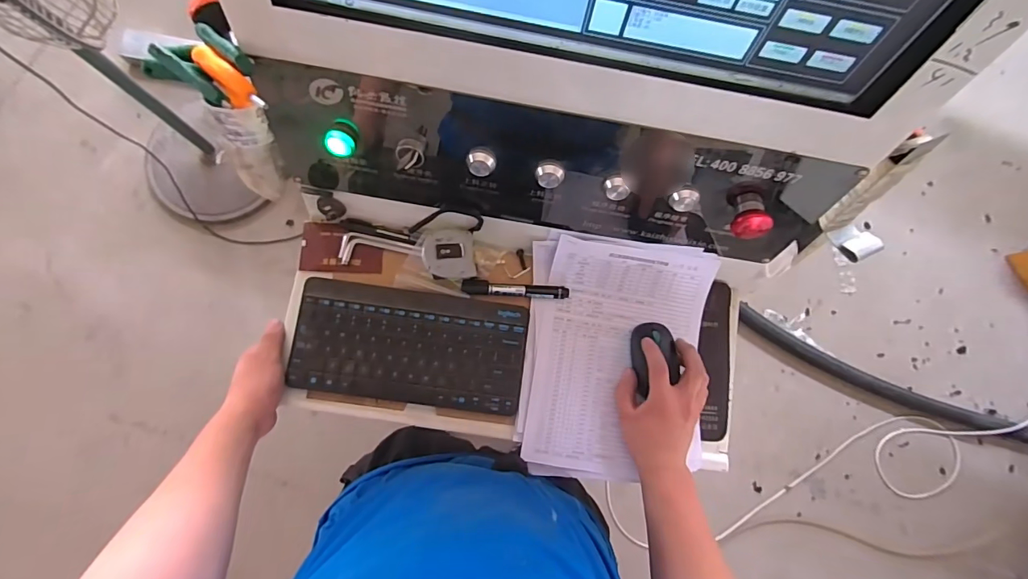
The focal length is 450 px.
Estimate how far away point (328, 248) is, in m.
0.582
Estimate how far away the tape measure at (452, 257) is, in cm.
56.5
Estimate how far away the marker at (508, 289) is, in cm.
58.0
